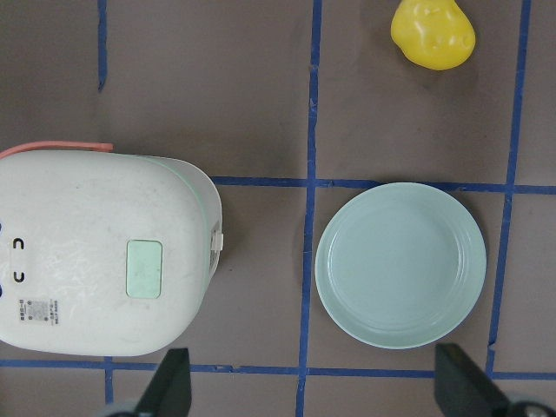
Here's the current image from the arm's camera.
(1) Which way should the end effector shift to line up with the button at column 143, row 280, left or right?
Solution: left
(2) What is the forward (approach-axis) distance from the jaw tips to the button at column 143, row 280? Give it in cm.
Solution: 14.2
